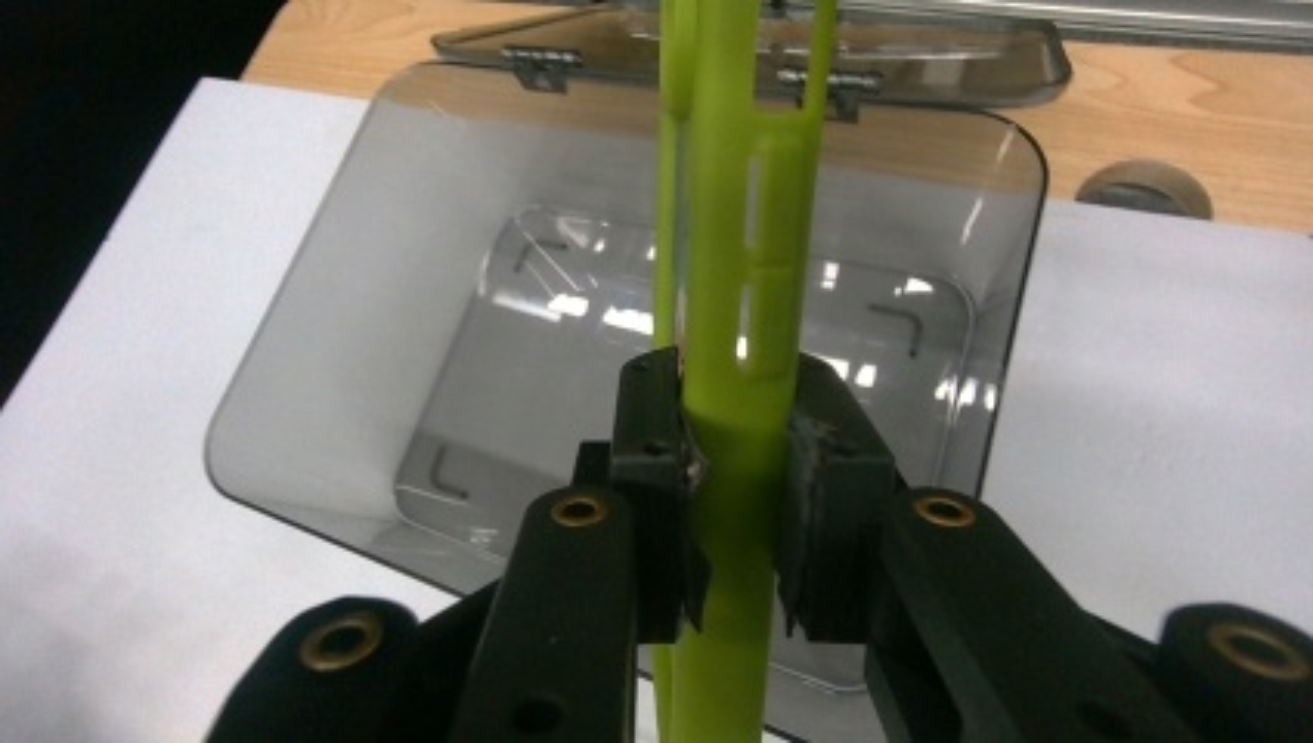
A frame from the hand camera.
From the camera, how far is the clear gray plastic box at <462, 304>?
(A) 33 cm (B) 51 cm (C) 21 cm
A
